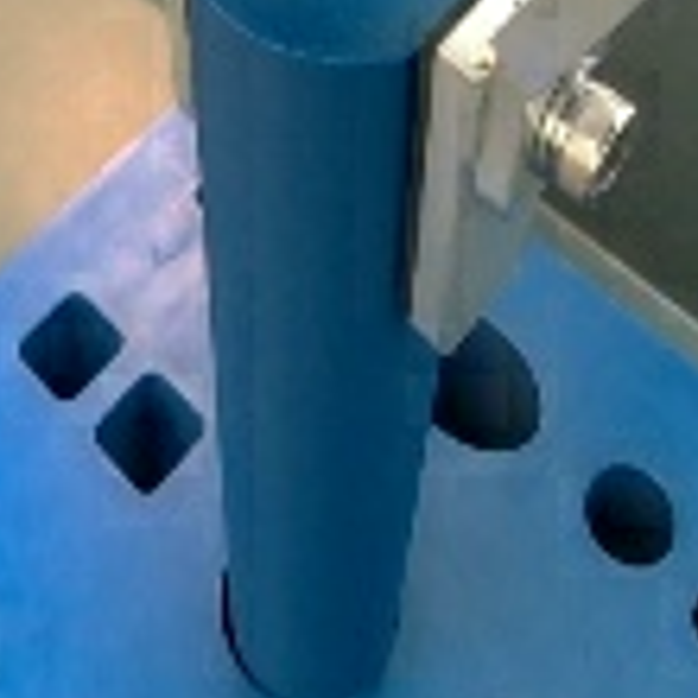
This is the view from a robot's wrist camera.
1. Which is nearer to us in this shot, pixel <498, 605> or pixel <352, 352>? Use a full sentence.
Of pixel <498, 605> and pixel <352, 352>, the camera is closer to pixel <352, 352>.
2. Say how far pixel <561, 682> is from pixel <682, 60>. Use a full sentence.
Measured point to point, pixel <561, 682> and pixel <682, 60> are 0.160 m apart.
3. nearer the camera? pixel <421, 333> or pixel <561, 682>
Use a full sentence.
Of pixel <561, 682> and pixel <421, 333>, the one nearer the lens is pixel <421, 333>.
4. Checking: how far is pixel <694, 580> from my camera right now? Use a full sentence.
The depth of pixel <694, 580> is 0.243 m.
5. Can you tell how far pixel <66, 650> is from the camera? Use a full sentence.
The image puts pixel <66, 650> at a depth of 0.227 m.
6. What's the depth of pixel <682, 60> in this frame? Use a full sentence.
The camera is separated from pixel <682, 60> by 0.315 m.
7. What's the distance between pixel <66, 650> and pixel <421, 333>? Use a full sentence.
distance from pixel <66, 650> to pixel <421, 333> is roughly 0.132 m
